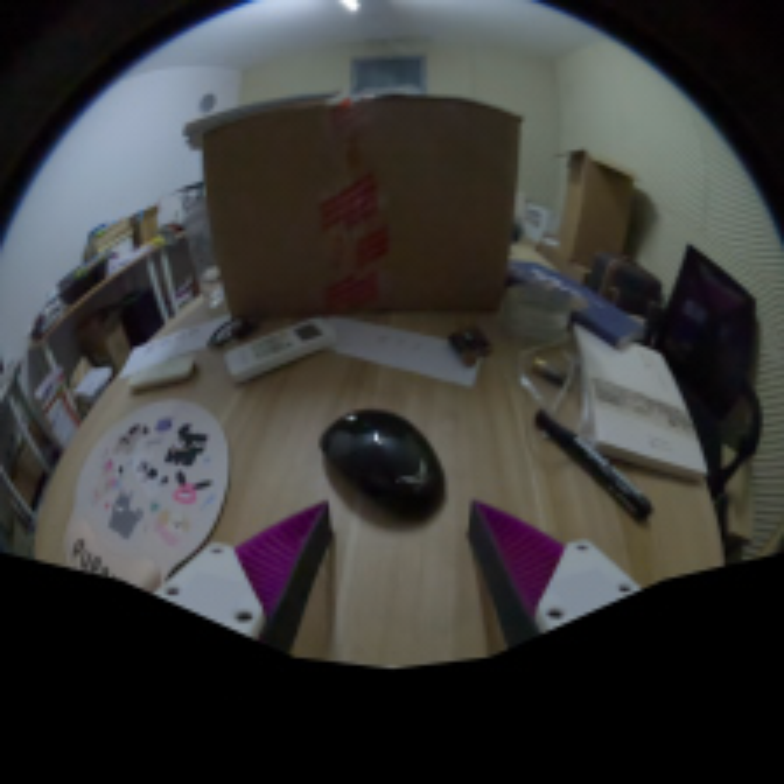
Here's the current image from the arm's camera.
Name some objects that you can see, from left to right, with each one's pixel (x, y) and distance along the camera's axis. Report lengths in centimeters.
white paper sheet: [197, 337]; 40.1 cm
white remote control: [246, 362]; 31.4 cm
cardboard box: [376, 204]; 32.2 cm
black computer mouse: [383, 453]; 20.5 cm
white paper sheet: [435, 358]; 34.4 cm
black marker pen: [586, 456]; 22.0 cm
blue book: [596, 316]; 38.6 cm
cardboard box: [596, 211]; 135.6 cm

